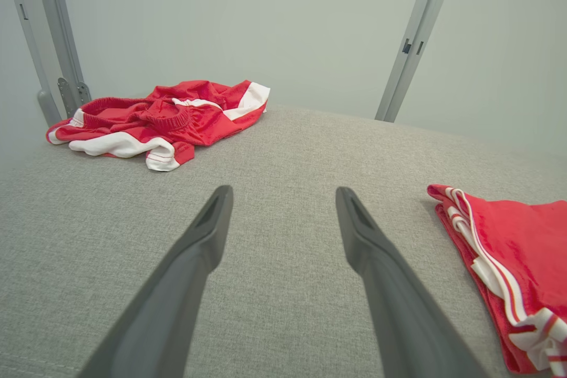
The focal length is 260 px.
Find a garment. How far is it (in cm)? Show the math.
Location: (195, 112)
Opposite edges: (70, 148), (265, 107)
Apparent span = sqrt((265 - 70)^2 + (148 - 107)^2) = 199 px
Actual span ≈ 26.6 cm
Depth = focal length * actual span / apparent span = 260 * 26.6 / 199 = 34.8 cm
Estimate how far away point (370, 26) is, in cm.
68.5
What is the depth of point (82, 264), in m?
0.195
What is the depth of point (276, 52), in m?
0.742
